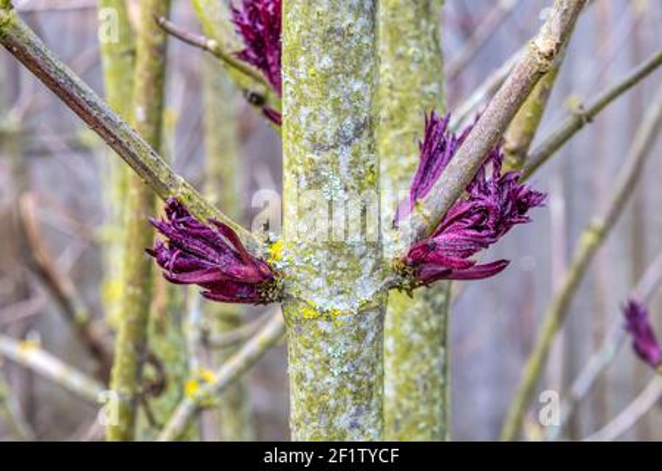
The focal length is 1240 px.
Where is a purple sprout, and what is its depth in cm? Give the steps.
Pixel: (467, 212)
Endpoints: (456, 278), (470, 127)
Size in pixels = sqrt((470 - 456)^2 + (278 - 127)^2) = 152 px
Physical size: about 3.8 cm
Distance from the camera = focal length * physical size / size in pixels = 1240 * 3.8 / 152 = 31.0 cm
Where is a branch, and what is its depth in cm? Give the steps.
Pixel: (225, 376)
Endpoints: (159, 440), (283, 320)
Size in pixels = sqrt((283 - 159)^2 + (440 - 320)^2) = 173 px
Physical size: about 6.4 cm
Distance from the camera = focal length * physical size / size in pixels = 1240 * 6.4 / 173 = 45.9 cm
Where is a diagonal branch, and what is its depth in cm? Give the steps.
Pixel: (211, 49)
Endpoints: (156, 19), (269, 86)
Size in pixels = sqrt((269 - 156)^2 + (86 - 19)^2) = 131 px
Physical size: about 4.2 cm
Distance from the camera = focal length * physical size / size in pixels = 1240 * 4.2 / 131 = 39.8 cm
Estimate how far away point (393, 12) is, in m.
0.405
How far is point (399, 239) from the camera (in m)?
0.315
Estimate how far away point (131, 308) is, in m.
0.431
